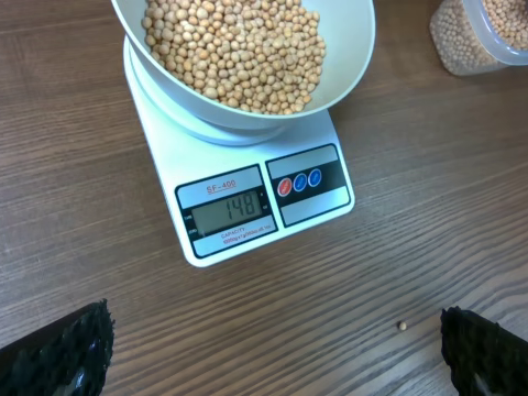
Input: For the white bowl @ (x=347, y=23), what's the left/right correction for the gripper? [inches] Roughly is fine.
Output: right 2 in
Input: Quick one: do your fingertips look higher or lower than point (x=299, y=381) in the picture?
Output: higher
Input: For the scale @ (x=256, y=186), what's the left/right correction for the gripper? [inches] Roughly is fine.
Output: left 1 in
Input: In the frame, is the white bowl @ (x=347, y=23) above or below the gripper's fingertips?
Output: above
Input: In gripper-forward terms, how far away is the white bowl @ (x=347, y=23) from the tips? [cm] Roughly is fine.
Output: 22 cm
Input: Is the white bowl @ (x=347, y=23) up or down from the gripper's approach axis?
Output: up
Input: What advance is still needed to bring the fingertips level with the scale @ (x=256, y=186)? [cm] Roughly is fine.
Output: 18 cm
